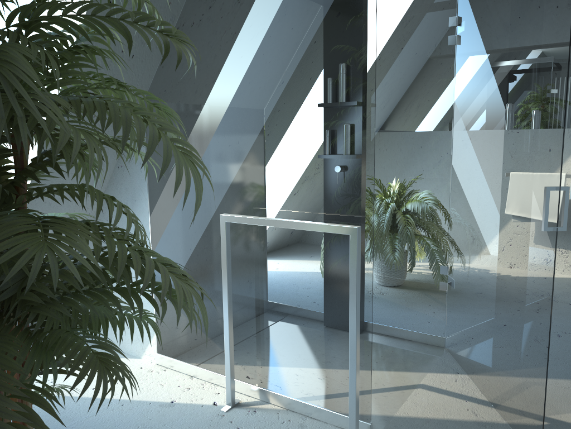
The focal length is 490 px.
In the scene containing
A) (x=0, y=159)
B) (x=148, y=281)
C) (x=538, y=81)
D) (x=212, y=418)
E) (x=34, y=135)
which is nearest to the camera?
(x=148, y=281)

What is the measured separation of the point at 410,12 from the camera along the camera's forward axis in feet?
8.65

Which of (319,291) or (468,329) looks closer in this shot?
(319,291)

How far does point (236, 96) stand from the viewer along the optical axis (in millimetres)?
2098

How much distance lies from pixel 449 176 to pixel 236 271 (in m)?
1.26

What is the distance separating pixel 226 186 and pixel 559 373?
1.88 m

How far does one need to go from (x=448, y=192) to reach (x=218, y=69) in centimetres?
137

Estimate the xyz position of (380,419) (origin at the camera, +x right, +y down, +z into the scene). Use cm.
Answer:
(40, 86, 208)

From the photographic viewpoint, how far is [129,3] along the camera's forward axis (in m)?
2.00

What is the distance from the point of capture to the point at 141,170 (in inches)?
98.0

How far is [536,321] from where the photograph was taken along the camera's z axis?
1.79 metres

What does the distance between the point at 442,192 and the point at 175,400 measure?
67.4 inches

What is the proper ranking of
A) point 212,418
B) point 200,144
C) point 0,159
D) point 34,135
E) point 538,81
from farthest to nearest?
point 200,144, point 212,418, point 538,81, point 34,135, point 0,159

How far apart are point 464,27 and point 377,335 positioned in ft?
5.77

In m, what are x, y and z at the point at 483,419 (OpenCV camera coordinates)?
(0.83, 0.86, 2.07)

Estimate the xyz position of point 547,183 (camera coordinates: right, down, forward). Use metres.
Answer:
(0.90, -0.11, 1.70)

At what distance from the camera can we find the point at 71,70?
1085 mm

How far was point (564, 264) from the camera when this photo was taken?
420cm

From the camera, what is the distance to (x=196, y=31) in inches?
85.6

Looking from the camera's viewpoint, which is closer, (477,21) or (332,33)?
(332,33)

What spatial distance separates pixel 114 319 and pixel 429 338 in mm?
2178

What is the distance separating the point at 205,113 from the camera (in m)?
2.21

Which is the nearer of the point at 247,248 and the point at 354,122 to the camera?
the point at 354,122
